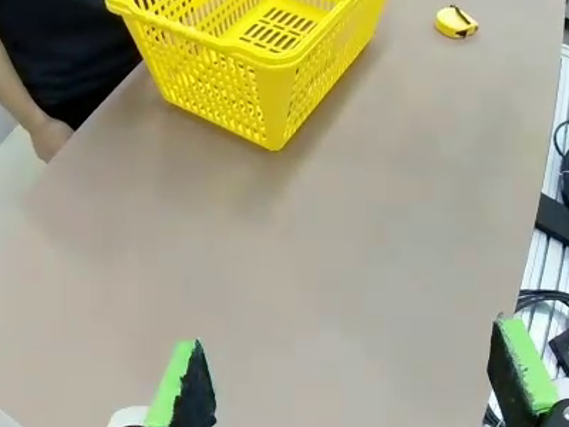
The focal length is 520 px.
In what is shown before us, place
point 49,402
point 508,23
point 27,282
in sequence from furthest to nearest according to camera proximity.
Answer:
point 508,23, point 27,282, point 49,402

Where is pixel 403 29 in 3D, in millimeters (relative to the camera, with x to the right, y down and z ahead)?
(190, -297, 778)

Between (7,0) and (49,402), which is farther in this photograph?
(7,0)

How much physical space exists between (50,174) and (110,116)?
0.388 ft

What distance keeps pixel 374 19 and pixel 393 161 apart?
0.703ft

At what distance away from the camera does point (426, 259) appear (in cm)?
56.0

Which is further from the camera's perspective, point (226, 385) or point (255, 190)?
point (255, 190)

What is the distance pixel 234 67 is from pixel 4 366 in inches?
16.02

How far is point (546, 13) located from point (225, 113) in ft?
2.13

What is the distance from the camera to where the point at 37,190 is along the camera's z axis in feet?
2.01

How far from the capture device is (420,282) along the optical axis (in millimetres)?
547

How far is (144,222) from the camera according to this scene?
0.59 m

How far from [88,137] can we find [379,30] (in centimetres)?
47.1

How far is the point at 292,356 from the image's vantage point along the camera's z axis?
50.6 centimetres

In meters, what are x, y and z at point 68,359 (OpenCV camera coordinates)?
(-0.229, 0.156, 0.501)

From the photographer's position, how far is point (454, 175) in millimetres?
621

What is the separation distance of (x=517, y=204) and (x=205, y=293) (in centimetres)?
39.0

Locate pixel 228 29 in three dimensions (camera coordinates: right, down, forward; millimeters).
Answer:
(-90, -284, 760)

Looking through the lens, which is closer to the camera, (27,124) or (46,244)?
(46,244)

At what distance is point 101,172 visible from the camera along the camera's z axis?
0.63m

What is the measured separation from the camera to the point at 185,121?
670 mm

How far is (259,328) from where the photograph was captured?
522mm

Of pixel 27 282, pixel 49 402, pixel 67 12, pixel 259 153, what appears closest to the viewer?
pixel 49 402
